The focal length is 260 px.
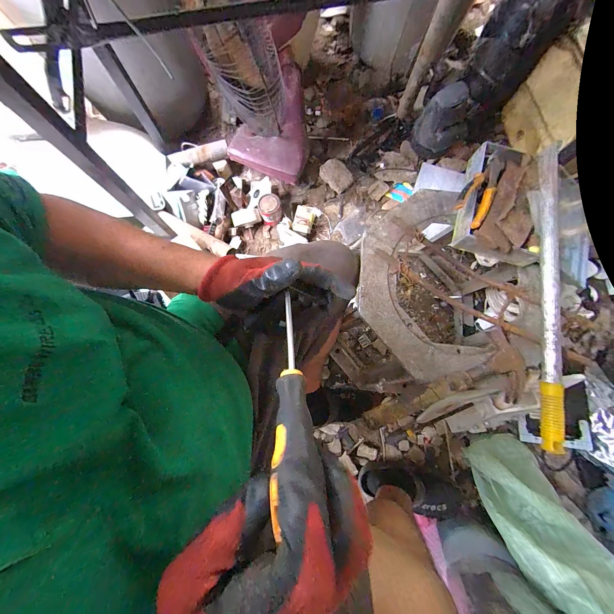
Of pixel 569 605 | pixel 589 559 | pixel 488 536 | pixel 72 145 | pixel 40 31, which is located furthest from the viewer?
pixel 488 536

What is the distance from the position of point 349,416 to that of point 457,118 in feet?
3.15

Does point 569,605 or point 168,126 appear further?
point 168,126

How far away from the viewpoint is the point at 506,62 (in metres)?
0.86

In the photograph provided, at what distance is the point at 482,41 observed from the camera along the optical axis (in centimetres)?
88.0

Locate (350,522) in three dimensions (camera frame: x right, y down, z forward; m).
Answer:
(0.023, 0.117, 0.142)

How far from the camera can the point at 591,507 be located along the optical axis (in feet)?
2.30

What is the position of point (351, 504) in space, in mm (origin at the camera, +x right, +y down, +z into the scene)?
(25, 113, 150)

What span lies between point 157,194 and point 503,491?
50.09 inches

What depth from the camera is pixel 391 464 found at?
76.8 cm

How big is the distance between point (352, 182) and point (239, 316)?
738mm

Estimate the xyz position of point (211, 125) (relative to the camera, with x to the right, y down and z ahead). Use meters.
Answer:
(-0.371, -0.706, 1.017)

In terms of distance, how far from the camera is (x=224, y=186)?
848 mm

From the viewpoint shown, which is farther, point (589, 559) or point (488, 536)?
point (488, 536)

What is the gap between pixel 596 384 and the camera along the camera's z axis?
75.5cm

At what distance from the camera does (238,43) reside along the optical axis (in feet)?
2.14

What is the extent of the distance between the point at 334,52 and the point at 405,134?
53.3cm

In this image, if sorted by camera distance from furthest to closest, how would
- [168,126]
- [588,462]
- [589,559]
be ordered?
[168,126], [588,462], [589,559]

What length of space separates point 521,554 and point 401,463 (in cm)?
29.1

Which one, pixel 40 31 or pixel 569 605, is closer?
pixel 40 31

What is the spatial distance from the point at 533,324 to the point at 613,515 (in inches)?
25.74

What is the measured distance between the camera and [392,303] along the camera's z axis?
0.51 metres

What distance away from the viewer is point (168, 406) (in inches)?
9.95
